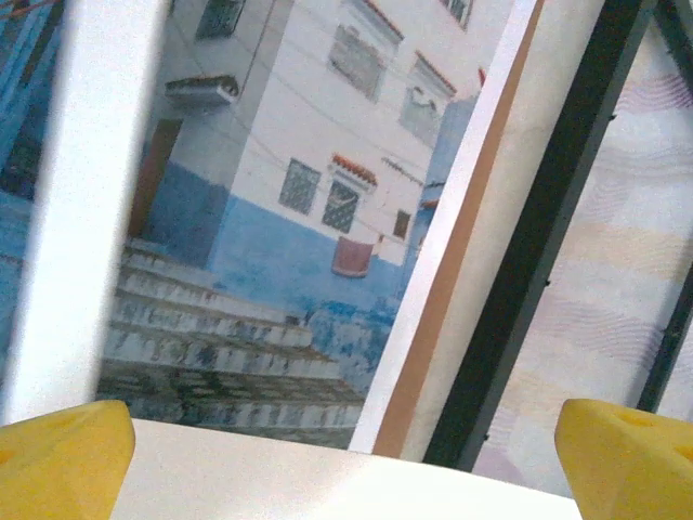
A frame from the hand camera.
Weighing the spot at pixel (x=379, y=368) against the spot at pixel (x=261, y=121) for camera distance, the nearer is the spot at pixel (x=261, y=121).
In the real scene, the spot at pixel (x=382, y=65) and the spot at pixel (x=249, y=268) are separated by 4.5 inches, point to point.
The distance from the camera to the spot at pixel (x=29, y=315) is 5.6 inches.
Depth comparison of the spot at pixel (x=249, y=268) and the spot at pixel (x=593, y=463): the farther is the spot at pixel (x=249, y=268).
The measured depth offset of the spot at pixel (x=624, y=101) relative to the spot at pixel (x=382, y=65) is 5.3 inches.
